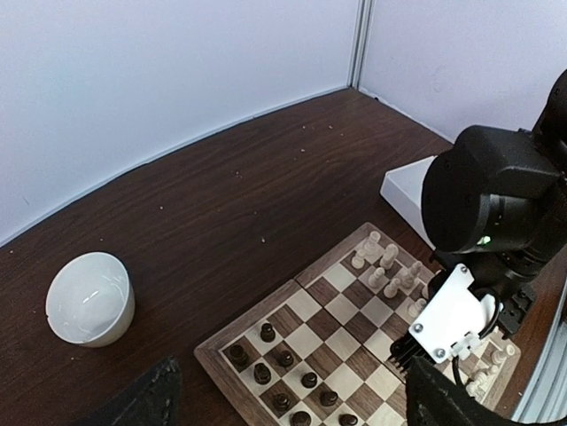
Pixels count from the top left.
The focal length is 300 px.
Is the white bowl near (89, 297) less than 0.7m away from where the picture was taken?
yes
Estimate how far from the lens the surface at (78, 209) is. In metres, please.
0.441m from the camera.
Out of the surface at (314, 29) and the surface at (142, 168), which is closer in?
The surface at (142, 168), by the look of it.
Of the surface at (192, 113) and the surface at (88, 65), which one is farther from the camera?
The surface at (192, 113) is the farther one.
